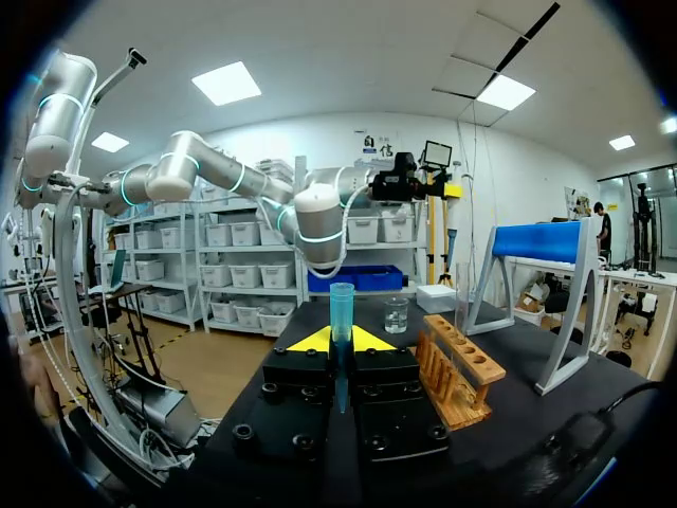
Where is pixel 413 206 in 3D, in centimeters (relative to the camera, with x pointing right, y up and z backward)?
(75.2, 43.5, -229.7)

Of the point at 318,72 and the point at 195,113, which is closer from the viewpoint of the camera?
the point at 318,72

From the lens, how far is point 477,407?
7.79 inches

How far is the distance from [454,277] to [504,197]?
4.552ft

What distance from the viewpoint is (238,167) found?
58.7 cm

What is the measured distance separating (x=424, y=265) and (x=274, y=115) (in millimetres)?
2652

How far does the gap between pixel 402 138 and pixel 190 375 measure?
10.806ft

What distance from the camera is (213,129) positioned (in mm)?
2511

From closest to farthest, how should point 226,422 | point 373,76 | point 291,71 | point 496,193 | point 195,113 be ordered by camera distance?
point 226,422, point 291,71, point 373,76, point 195,113, point 496,193

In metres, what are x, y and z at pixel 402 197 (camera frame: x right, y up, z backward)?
(0.128, 0.108, -0.463)

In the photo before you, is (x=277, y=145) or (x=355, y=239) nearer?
(x=355, y=239)

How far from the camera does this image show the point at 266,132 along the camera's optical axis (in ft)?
8.306

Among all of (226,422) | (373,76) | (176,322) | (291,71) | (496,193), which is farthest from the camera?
(496,193)

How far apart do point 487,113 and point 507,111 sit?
0.309 meters

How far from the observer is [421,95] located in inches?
80.25

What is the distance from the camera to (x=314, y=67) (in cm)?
160.4

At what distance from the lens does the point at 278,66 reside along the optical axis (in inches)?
59.93

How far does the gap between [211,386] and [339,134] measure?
2.874 meters

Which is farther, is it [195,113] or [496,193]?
[496,193]

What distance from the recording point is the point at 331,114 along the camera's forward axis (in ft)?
8.213

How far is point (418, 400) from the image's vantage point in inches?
2.56

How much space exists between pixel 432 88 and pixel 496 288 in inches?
99.72

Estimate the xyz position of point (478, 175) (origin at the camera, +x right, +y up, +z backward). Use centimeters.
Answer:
(181.5, 96.7, -248.3)
